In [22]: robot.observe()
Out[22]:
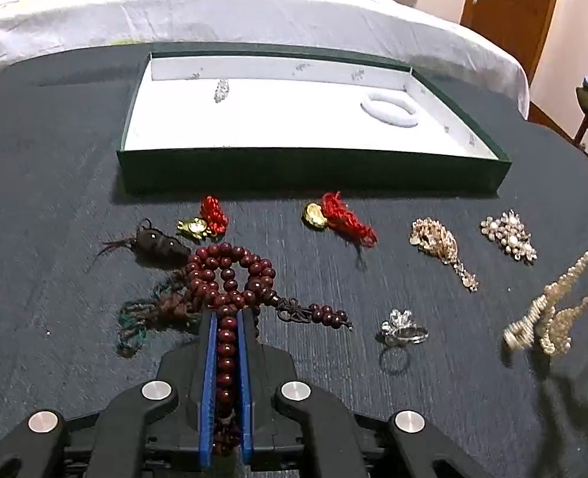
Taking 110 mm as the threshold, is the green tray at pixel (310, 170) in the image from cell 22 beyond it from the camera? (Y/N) Y
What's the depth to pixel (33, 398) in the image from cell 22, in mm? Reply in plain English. Looking through the camera, pixel (33, 398) in the image from cell 22 is about 123 mm away.
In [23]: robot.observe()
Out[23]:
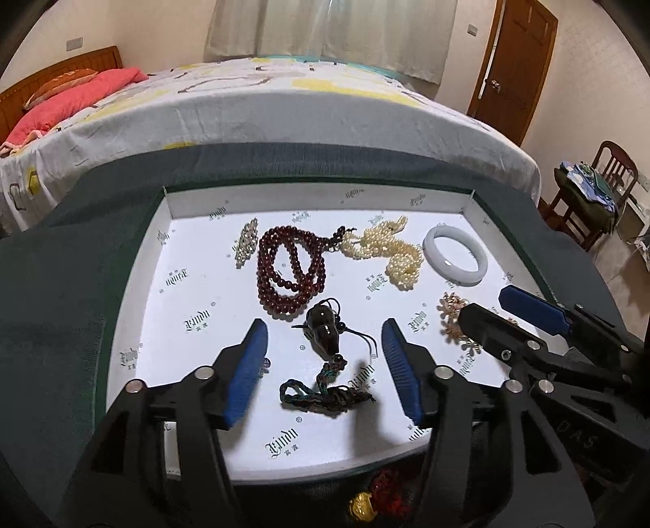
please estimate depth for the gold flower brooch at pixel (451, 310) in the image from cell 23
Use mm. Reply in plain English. The distance from the camera to the gold flower brooch at pixel (451, 310) in the image from cell 23 is 169 mm.
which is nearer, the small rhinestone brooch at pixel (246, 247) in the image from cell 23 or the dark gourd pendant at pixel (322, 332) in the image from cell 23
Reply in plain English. Of the small rhinestone brooch at pixel (246, 247) in the image from cell 23 and the dark gourd pendant at pixel (322, 332) in the image from cell 23, the one in front from the camera's view is the dark gourd pendant.
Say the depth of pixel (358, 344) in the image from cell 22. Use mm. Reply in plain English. By my estimate, pixel (358, 344) in the image from cell 22 is 180 mm from the camera.
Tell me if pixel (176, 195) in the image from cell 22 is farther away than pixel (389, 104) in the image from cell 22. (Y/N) N
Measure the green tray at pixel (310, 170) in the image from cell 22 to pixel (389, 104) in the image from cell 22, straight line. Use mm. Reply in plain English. The real-world distance between the green tray at pixel (310, 170) in the image from cell 22 and pixel (389, 104) in the image from cell 22 is approximately 214 mm.
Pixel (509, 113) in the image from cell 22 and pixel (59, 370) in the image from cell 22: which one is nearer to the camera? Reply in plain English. When pixel (509, 113) in the image from cell 22 and pixel (59, 370) in the image from cell 22 are compared by distance to the camera, the closer is pixel (59, 370) in the image from cell 22.
